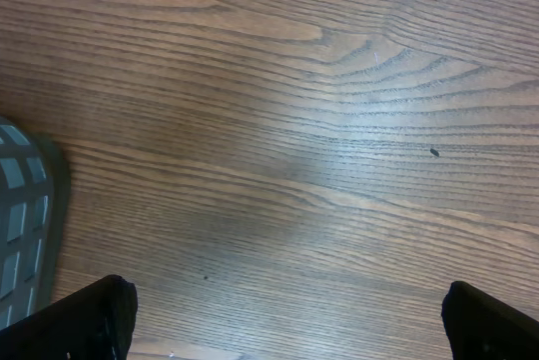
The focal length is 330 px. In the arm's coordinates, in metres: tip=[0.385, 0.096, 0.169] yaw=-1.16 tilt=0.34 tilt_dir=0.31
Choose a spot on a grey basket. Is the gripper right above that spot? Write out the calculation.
Grey basket: at (10, 179)
Going straight down, the gripper lands at: (279, 196)
Gap right in the image: about -0.152 m
Gap up in the image: about 0.022 m
Image right, in the arm's axes = (cos(yaw), sin(yaw)) = (cos(-1.16), sin(-1.16)) = (0.399, -0.917)
Image up, in the arm's axes = (-sin(yaw), cos(yaw)) = (0.917, 0.399)
Move = gap right * image right + gap up * image up = -0.152 * (0.399, -0.917) + 0.022 * (0.917, 0.399) = (-0.040, 0.148) m
New position = tip + move = (0.385, 0.096) + (-0.040, 0.148) = (0.345, 0.244) m
Distance to move = sqrt((-0.040)^2 + 0.148^2) = 0.153 m
Lined up (within 0.02 m)? 0.153 >= 0.02, so no
